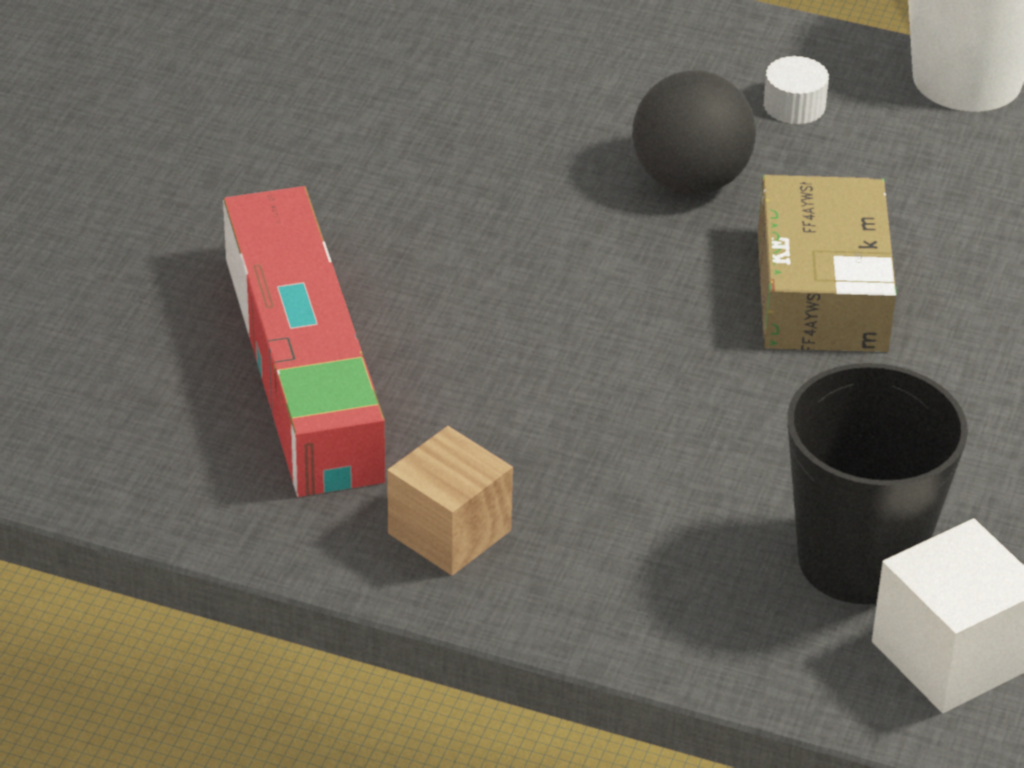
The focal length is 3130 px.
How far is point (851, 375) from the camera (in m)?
1.46
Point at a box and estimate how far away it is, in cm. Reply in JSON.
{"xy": [825, 264], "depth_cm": 159.6}
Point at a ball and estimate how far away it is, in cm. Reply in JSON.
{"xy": [694, 132], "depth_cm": 165.4}
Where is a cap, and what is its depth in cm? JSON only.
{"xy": [795, 90], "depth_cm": 173.7}
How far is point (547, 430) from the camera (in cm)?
155.7
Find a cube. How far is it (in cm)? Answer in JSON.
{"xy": [450, 500], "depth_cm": 145.8}
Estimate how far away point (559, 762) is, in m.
2.44
